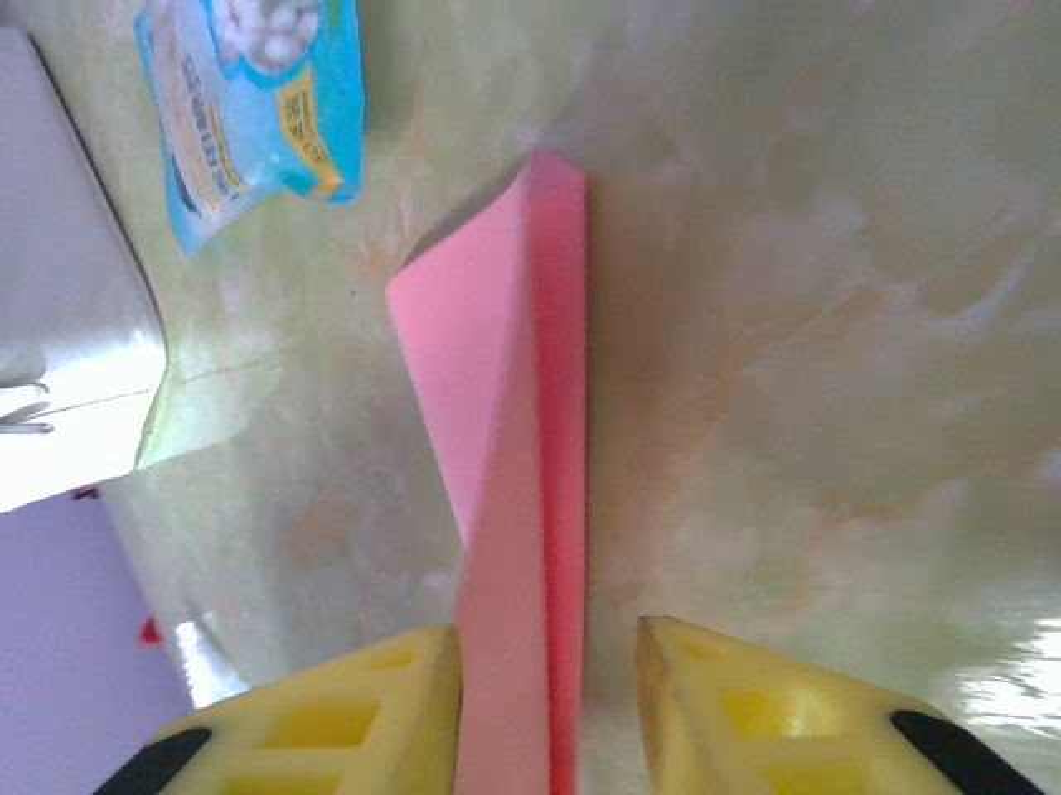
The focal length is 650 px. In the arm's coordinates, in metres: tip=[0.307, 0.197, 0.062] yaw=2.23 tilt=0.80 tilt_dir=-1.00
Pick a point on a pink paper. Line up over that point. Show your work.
Pink paper: pixel (488, 310)
Going straight down, the gripper lands at: (735, 514)
Error right in the image ~ -0.064 m
Error up in the image ~ 0.032 m
Image right, in the arm's axes = (cos(yaw), sin(yaw)) = (cos(2.23), sin(2.23)) = (-0.612, 0.790)
Image up, in the arm's axes = (-sin(yaw), cos(yaw)) = (-0.790, -0.612)
Move = error right * image right + error up * image up = -0.064 * (-0.612, 0.790) + 0.032 * (-0.790, -0.612) = (0.014, -0.070) m
Target = tip + move = (0.307, 0.197) + (0.014, -0.070) = (0.321, 0.127) m
Distance to move = sqrt(0.014**2 + (-0.070)**2) = 0.071 m
Already lined up (within 0.02 m)? 0.071 >= 0.02, so no
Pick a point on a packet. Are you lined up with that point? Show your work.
Packet: pixel (252, 78)
Going straight down, the gripper lands at: (735, 514)
Error right in the image ~ -0.128 m
Error up in the image ~ 0.086 m
Image right, in the arm's axes = (cos(yaw), sin(yaw)) = (cos(2.23), sin(2.23)) = (-0.612, 0.790)
Image up, in the arm's axes = (-sin(yaw), cos(yaw)) = (-0.790, -0.612)
Move = error right * image right + error up * image up = -0.128 * (-0.612, 0.790) + 0.086 * (-0.790, -0.612) = (0.010, -0.154) m
Target = tip + move = (0.307, 0.197) + (0.010, -0.154) = (0.317, 0.043) m
Distance to move = sqrt(0.010**2 + (-0.154)**2) = 0.154 m
Lined up (within 0.02 m)? 0.154 >= 0.02, so no
